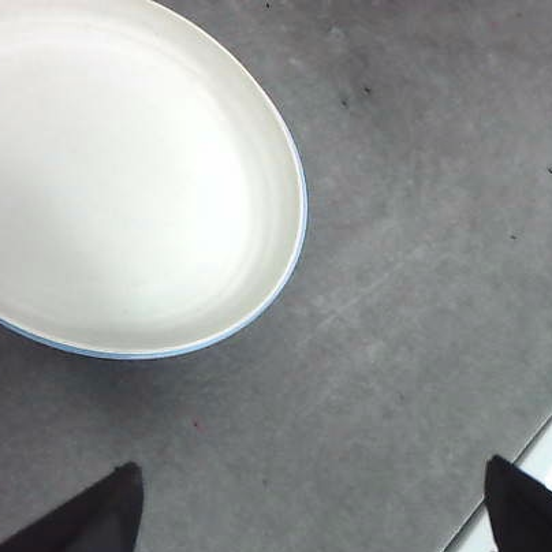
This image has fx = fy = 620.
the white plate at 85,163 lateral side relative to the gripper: Left
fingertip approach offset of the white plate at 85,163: 23 centimeters
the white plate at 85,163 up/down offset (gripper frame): Up: 4 centimeters
